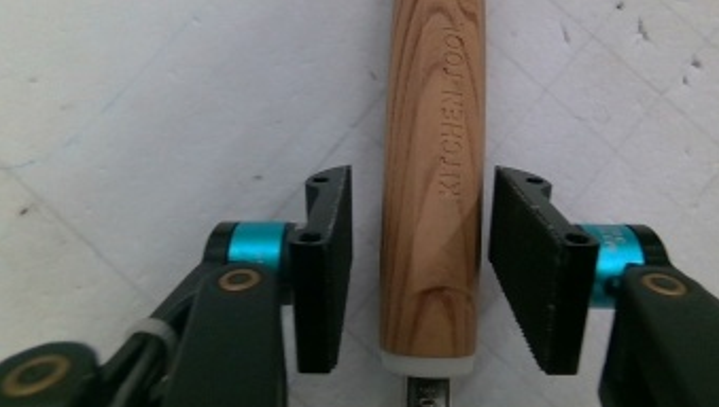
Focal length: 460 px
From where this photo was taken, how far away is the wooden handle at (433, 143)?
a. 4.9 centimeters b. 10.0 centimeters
b. 10.0 centimeters
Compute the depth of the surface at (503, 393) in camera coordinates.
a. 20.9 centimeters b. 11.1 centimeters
b. 11.1 centimeters
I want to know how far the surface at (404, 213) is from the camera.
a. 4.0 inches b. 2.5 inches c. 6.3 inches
a. 4.0 inches
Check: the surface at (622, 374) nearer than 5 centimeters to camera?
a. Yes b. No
b. No
